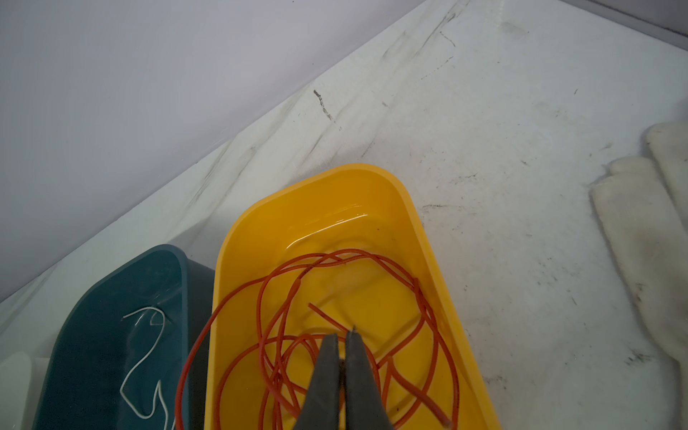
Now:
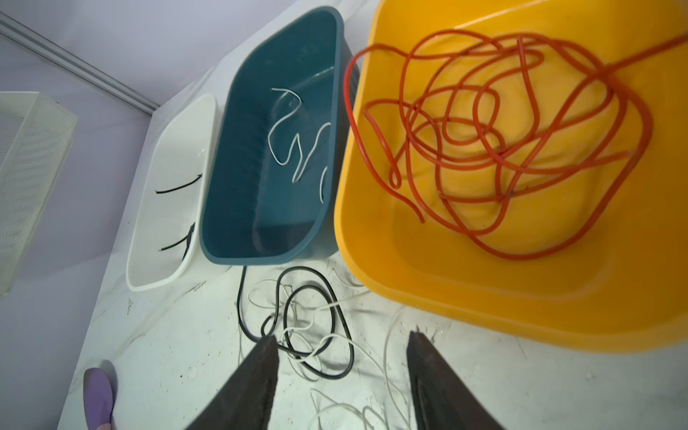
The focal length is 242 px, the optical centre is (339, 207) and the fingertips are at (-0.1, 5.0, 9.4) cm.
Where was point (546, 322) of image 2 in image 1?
out of view
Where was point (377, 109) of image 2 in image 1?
[234, 373]
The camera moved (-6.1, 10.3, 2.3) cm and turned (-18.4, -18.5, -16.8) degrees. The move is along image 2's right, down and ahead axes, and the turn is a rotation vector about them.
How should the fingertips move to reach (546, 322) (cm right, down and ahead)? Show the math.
In image 1: out of view, so can't triangulate
Depth ≈ 9.9 cm
Right of the camera ≈ 8.5 cm
Down from the camera ≈ 4.4 cm
From the fingertips = (right, down, depth) - fingertips = (8.5, 4.4, 9.9) - (-0.1, 5.0, 9.4) = (8.6, -0.6, 0.5) cm
Is that point where the fingertips would close? no
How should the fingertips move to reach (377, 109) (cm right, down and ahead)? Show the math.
In image 1: (234, 373)
Lens distortion: small, but non-square pixels can throw off triangulation
Depth ≈ 19.5 cm
Right of the camera ≈ 3.0 cm
Down from the camera ≈ -7.5 cm
From the fingertips = (right, down, depth) - fingertips = (3.0, -7.5, 19.5) - (-0.1, 5.0, 9.4) = (3.1, -12.5, 10.1) cm
Is that point where the fingertips would close? no
